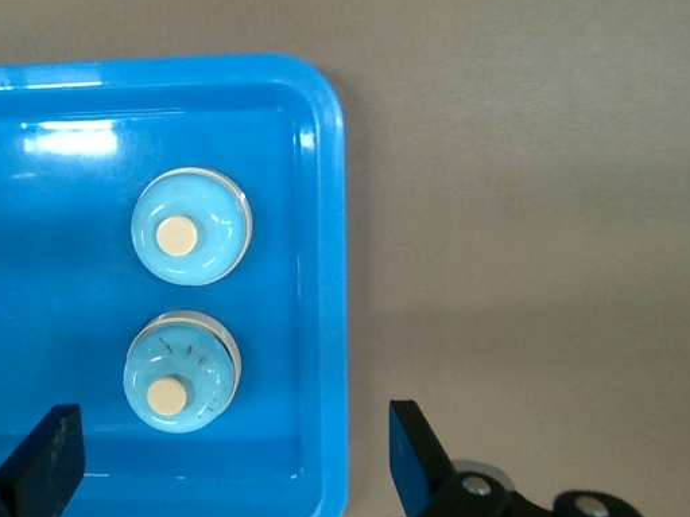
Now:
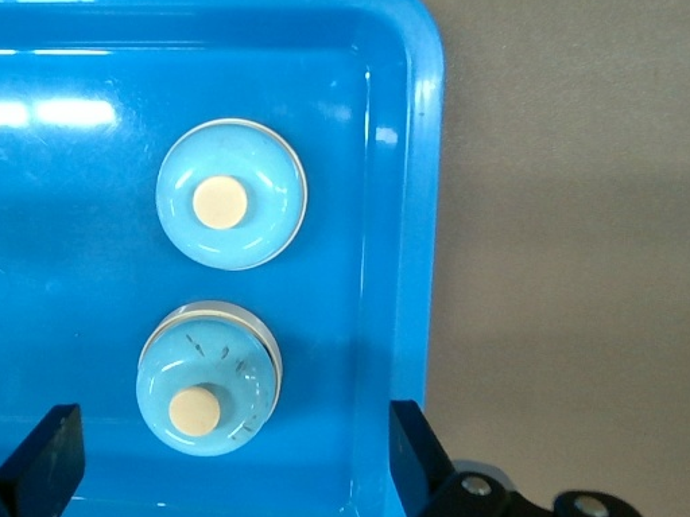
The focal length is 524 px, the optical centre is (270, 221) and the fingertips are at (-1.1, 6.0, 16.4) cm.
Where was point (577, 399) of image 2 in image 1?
[477, 369]
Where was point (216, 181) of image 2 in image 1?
[173, 219]
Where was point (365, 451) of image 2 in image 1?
[311, 426]
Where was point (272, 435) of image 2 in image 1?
[236, 415]
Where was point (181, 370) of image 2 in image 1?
[156, 365]
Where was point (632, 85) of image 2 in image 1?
[502, 126]
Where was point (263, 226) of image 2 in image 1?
[213, 250]
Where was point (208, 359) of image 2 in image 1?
[176, 355]
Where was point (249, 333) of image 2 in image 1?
[209, 333]
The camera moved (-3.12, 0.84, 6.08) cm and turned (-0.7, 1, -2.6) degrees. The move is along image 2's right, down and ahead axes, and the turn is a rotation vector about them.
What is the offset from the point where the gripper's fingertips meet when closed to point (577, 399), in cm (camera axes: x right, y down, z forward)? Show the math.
In image 1: (477, 369)
Lens distortion: small
Corrected for the turn = (477, 369) rotated by (0.7, -1, 2.6) degrees = (459, 370)
Shift in x = 459 - 577 = -118 px
Pixels from centre = 459 - 270 = 189 px
Depth = (focal length * move right - pixels from centre * move ahead) / shift = (524 * (-3.12) - 189 * 6.08) / (-118) = (-1634.88 - 1149.12) / (-118) = -2784 / (-118) = 23.6 cm
Right of the camera: about 14.0 cm
Down from the camera: about 8.1 cm
From the fingertips = (right, down, depth) - fingertips = (14.0, 8.1, 23.6) - (-1.1, 6.0, 16.4) = (15.1, 2.1, 7.2) cm
Is that point where the fingertips would close? no
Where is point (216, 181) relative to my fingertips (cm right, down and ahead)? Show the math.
In image 1: (173, 219)
Lens distortion: small
Corrected for the turn = (173, 219) rotated by (0.7, -1, 2.6) degrees = (164, 208)
Shift in x = 164 - 216 = -52 px
Pixels from centre = 164 - 270 = -106 px
Depth = (focal length * move right - pixels from centre * move ahead) / shift = (524 * (-3.12) - (-106) * 6.08) / (-52) = (-1634.88 - (-644.48)) / (-52) = -990.4 / (-52) = 19.0 cm
Right of the camera = (x - centre x) * depth / focal length = (216 - 270) * 19.0 / 524 = -2.0 cm
Down from the camera = (y - centre y) * depth / focal length = (181 - 221) * 19.0 / 524 = -1.5 cm
From the fingertips = (right, down, depth) - fingertips = (-2.0, -1.5, 19.0) - (-1.1, 6.0, 16.4) = (-0.9, -7.5, 2.6) cm
Is that point where the fingertips would close? no
